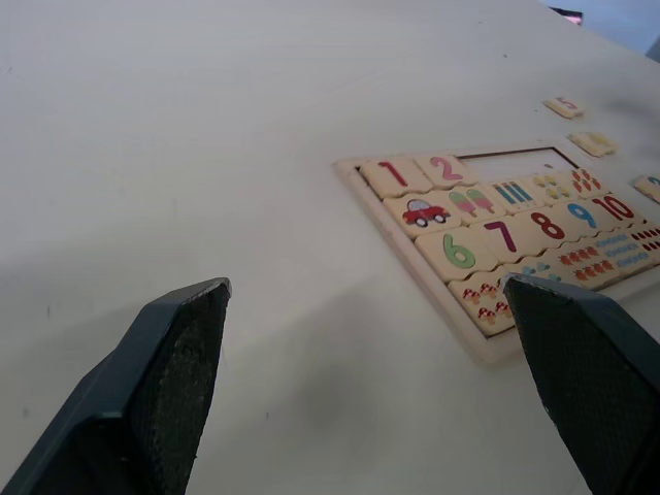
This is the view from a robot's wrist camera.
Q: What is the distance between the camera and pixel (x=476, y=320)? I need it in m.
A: 0.164 meters
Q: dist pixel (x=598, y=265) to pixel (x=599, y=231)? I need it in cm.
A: 3.4 centimeters
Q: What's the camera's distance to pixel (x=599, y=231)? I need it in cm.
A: 23.6 centimeters
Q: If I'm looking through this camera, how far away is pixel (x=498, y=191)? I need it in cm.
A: 23.6 centimeters
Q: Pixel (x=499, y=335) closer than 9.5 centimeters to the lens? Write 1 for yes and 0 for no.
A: 0
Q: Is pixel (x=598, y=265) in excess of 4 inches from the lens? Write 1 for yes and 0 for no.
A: 1
